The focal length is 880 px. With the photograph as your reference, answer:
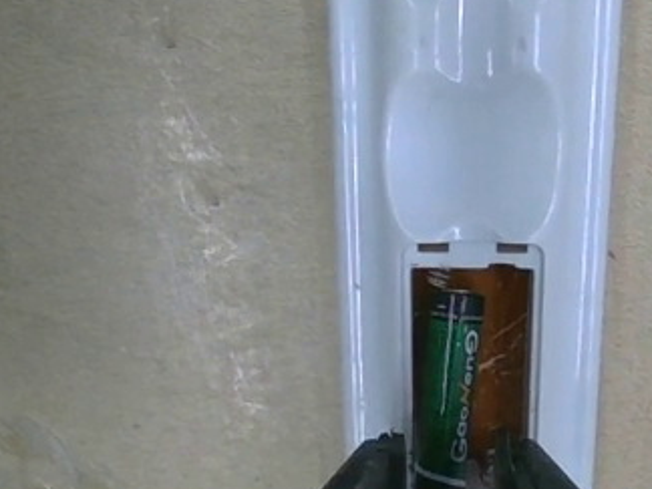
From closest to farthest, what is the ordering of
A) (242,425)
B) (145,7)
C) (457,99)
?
(457,99) < (145,7) < (242,425)

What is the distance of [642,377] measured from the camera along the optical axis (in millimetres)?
173

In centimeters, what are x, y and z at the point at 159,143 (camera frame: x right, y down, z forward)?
(-3.1, -1.9, 17.4)

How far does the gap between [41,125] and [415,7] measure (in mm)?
78

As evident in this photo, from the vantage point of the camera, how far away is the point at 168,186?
0.579 ft

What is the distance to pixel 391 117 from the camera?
0.478ft

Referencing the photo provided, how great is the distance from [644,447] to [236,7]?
12.1 cm

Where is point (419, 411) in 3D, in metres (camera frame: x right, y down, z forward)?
(0.017, 0.031, 0.158)

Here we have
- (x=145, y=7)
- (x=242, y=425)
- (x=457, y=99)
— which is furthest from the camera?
(x=242, y=425)

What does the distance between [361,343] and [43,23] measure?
0.083 meters

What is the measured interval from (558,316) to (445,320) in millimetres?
20

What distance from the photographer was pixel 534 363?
15.5 cm

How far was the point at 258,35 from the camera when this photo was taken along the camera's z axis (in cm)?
16.5

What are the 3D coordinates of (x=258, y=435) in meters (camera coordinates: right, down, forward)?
(-0.014, 0.041, 0.190)

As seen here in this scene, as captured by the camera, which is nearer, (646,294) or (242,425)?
(646,294)

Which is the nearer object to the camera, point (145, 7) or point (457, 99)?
point (457, 99)

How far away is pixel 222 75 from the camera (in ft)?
0.553

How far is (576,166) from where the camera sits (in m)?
0.144

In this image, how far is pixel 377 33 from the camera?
14.4cm

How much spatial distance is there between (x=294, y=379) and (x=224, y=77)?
62mm

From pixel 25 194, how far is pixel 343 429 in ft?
0.259

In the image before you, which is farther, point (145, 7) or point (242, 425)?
point (242, 425)

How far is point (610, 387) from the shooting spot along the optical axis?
17.5 centimetres
